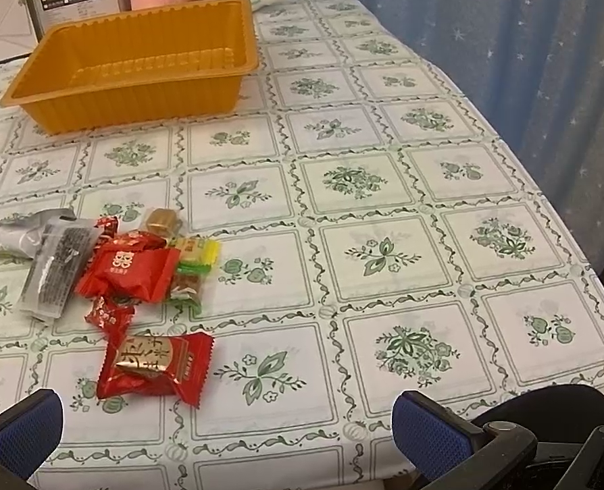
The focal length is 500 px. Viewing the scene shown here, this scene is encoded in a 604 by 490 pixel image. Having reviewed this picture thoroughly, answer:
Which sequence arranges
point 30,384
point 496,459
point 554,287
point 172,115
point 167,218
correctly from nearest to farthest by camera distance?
1. point 496,459
2. point 30,384
3. point 554,287
4. point 167,218
5. point 172,115

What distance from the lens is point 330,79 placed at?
566 millimetres

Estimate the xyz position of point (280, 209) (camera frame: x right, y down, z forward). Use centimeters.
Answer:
(-1.7, -2.9, 40.8)

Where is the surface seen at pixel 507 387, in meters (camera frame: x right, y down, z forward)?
(0.131, 0.086, 0.290)

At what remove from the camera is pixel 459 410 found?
281mm

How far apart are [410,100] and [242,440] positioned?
406 mm

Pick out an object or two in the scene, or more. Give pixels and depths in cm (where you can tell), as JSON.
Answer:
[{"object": "red-gold candy", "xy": [155, 364], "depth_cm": 27.3}, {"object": "tray", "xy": [138, 67]}, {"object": "big red packet", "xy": [128, 270], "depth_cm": 33.1}]

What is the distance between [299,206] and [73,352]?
0.209 meters

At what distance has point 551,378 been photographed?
11.52 inches

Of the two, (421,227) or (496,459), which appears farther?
(421,227)

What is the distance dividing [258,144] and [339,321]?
21.6cm

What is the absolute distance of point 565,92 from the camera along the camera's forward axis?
107.9cm

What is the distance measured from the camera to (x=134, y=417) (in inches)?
10.97

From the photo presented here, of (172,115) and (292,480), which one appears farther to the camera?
(172,115)

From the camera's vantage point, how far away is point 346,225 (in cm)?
39.5

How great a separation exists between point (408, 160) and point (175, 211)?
0.697ft

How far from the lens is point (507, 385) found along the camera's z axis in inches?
11.45

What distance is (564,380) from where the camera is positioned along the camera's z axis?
0.954ft
